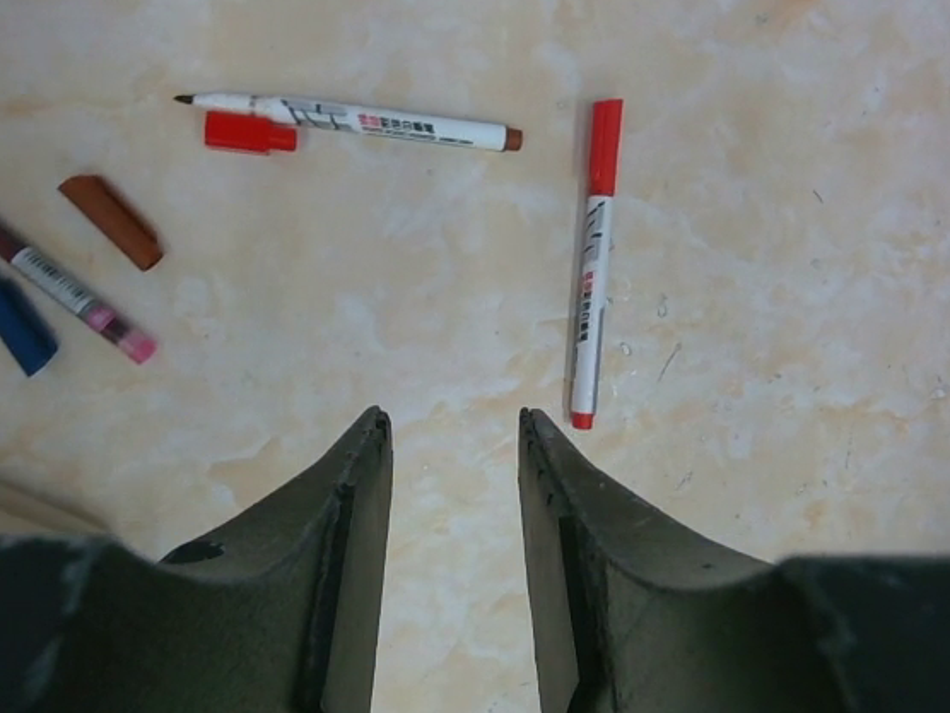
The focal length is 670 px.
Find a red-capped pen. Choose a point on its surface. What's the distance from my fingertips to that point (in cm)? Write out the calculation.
Where the fingertips would meet: at (457, 427), depth: about 14.9 cm
Red-capped pen: at (605, 110), depth: about 27.5 cm
Ahead = object depth - fingertip depth = 27.5 - 14.9 = 12.6 cm
Right of the fingertips: about 6.2 cm
Down from the fingertips: about -11.5 cm
Distance = sqrt(ahead^2 + right^2 + down^2) = sqrt(12.6^2 + 6.2^2 + (-11.5)^2) = 18.2 cm
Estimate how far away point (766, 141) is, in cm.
29.8
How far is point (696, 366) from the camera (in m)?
0.303
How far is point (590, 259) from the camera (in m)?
0.280
